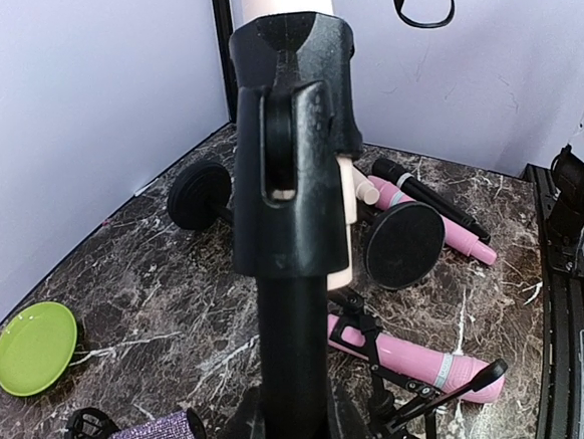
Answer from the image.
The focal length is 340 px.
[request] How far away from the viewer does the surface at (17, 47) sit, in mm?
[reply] 350
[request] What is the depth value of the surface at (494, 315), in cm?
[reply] 36.6
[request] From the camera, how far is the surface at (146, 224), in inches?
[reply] 21.8
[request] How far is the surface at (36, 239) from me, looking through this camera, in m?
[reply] 0.466
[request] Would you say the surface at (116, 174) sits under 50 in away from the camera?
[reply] yes
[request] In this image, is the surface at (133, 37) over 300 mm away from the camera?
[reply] yes
